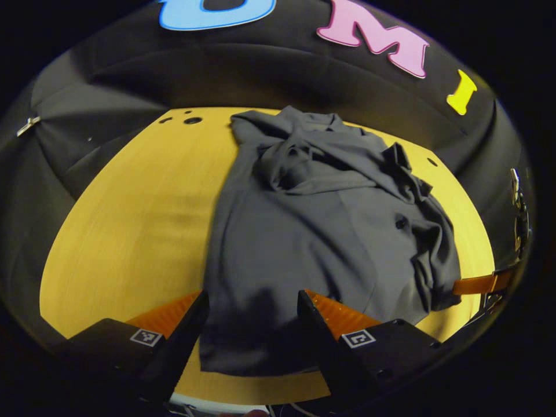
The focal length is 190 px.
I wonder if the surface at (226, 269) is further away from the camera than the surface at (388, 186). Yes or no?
no

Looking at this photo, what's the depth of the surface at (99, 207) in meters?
0.201 m.

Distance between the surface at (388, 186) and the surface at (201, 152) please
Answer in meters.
roughly 0.361 m

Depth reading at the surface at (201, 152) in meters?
0.322 m from the camera.

